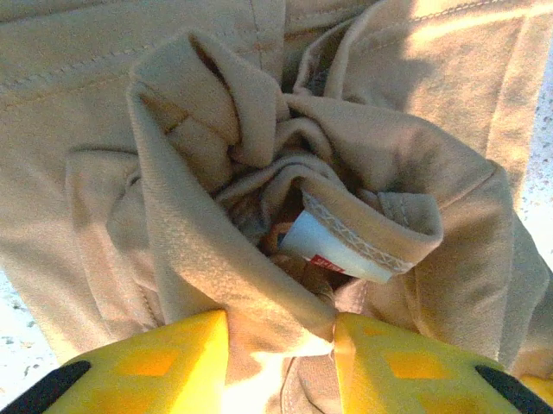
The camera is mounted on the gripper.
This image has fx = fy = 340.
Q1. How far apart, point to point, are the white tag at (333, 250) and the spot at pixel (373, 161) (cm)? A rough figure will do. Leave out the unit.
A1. 3

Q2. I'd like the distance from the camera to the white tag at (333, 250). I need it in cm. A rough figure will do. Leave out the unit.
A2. 9

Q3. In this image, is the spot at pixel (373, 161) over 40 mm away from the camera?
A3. Yep

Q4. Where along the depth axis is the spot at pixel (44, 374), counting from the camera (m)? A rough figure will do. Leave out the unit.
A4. 0.14

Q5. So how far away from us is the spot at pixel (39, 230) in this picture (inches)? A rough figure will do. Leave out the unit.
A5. 5

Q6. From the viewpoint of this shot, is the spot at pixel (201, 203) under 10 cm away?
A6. Yep

